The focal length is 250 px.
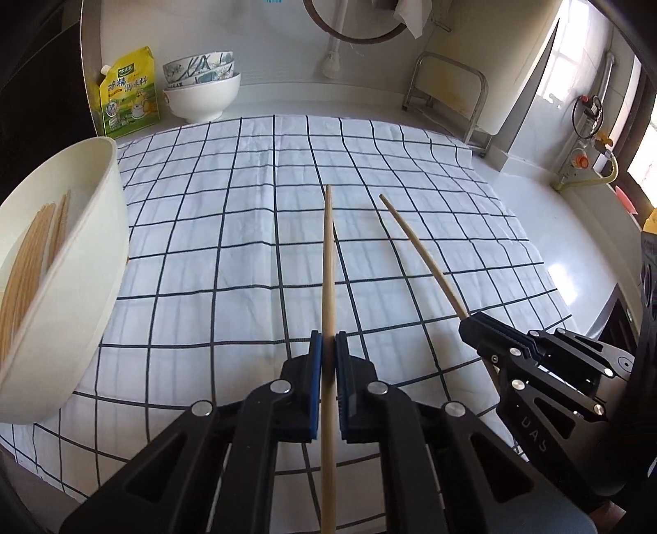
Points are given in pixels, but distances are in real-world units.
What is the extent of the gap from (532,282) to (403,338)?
186mm

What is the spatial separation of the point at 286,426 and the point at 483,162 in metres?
0.51

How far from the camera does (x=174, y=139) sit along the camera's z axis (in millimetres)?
266

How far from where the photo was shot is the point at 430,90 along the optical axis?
1.283 ft

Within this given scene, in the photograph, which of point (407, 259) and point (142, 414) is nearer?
point (142, 414)

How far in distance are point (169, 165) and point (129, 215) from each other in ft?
0.29

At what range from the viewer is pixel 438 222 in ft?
0.77

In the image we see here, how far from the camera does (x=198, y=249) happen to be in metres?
0.18

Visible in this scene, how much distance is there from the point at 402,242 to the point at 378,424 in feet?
0.55

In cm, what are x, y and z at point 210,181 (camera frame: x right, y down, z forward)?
(-12.1, -9.7, 22.7)

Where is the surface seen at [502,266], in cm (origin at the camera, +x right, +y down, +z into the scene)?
(17.9, -0.9, 21.3)

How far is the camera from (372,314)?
0.544ft

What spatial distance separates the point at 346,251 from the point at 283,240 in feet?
0.16

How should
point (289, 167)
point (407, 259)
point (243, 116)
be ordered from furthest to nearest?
point (243, 116)
point (289, 167)
point (407, 259)

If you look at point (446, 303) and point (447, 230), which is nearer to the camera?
point (446, 303)

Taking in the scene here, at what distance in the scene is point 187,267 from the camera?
16.6cm

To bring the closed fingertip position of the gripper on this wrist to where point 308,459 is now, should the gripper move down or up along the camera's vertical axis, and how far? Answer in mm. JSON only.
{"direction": "down", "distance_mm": 62}

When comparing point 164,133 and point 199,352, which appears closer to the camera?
point 199,352

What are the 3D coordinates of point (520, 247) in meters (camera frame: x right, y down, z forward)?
(0.233, -0.034, 0.238)

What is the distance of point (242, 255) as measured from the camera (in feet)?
0.58

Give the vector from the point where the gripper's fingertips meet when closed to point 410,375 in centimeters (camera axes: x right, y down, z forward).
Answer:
(5.2, 2.8, 1.3)

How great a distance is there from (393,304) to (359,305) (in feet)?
0.08

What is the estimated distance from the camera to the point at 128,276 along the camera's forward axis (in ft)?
0.50

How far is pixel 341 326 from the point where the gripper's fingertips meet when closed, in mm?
29

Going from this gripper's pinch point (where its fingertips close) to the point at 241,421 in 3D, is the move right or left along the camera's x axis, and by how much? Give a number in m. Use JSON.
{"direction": "left", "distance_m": 0.024}

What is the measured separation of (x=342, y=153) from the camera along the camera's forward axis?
0.944 ft

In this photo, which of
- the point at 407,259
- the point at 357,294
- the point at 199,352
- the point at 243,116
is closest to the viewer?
the point at 199,352
